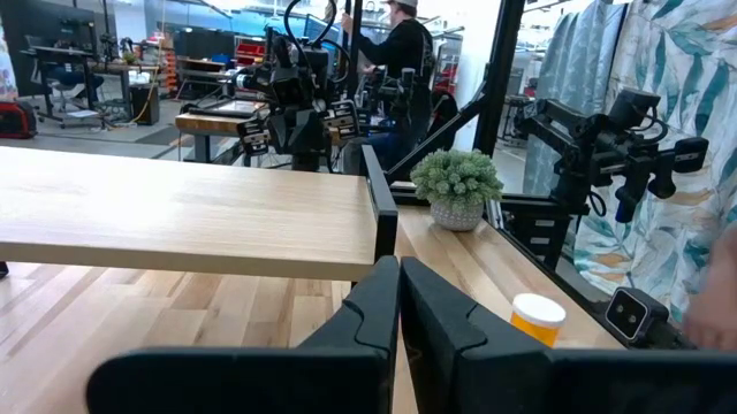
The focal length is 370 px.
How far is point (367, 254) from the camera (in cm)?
23.2
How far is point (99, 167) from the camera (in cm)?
32.9
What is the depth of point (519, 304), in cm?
37.6
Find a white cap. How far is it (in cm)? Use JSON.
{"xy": [533, 306], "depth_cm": 36.8}
